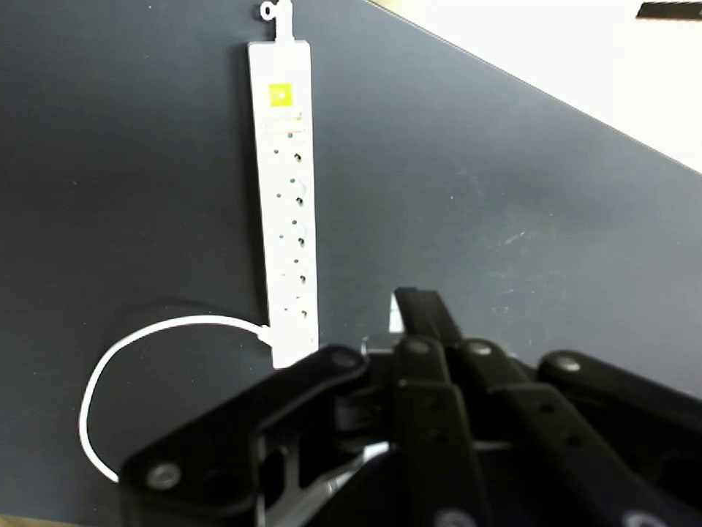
nearer item, the spot at pixel (430, 400) vs the spot at pixel (349, 230): The spot at pixel (430, 400)
nearer item, the spot at pixel (626, 198) vs the spot at pixel (531, 407): The spot at pixel (531, 407)
nearer item, the spot at pixel (307, 69) vs the spot at pixel (53, 322): The spot at pixel (307, 69)
camera-to-spot at pixel (268, 432) distance: 9.6 centimeters
the spot at pixel (430, 400) ↔ the spot at pixel (268, 432) distance: 3.0 centimeters
Euclidean the spot at pixel (53, 322)–the spot at pixel (307, 69): 36.1 centimeters
